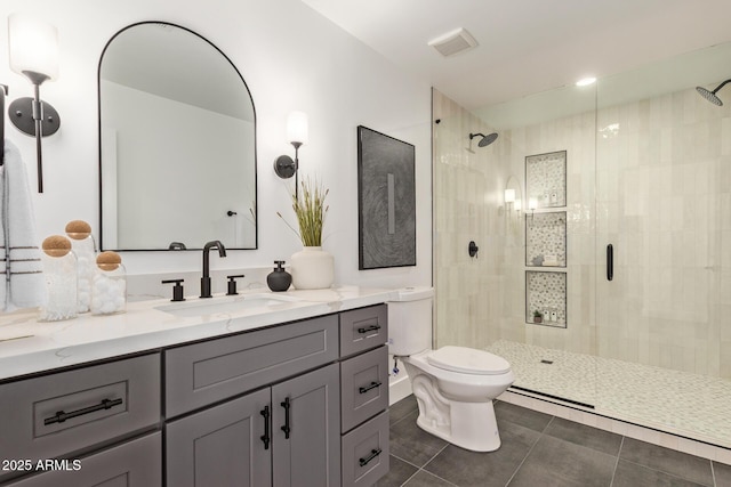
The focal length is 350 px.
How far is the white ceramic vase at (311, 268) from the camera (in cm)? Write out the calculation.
Opposite edges: (290, 268), (333, 268)
True size ≈ 22.1 cm
Size in pixels = 333 - 290 = 43 px
Distance = focal length × true size / size in pixels = 350 × 22.1 / 43 = 179.9 cm
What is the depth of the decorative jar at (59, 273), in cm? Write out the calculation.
Opposite edges: (59, 234), (59, 320)
True size ≈ 24.2 cm
Size in pixels = 320 - 234 = 86 px
Distance = focal length × true size / size in pixels = 350 × 24.2 / 86 = 98.5 cm
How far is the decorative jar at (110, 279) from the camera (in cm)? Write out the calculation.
Opposite edges: (109, 251), (108, 314)
True size ≈ 19.9 cm
Size in pixels = √((109 - 108)² + (314 - 251)²) = 63 px
Distance = focal length × true size / size in pixels = 350 × 19.9 / 63 = 110.6 cm
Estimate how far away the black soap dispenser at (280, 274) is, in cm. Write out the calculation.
Opposite edges: (278, 260), (278, 292)
True size ≈ 15.1 cm
Size in pixels = 292 - 260 = 32 px
Distance = focal length × true size / size in pixels = 350 × 15.1 / 32 = 165.2 cm
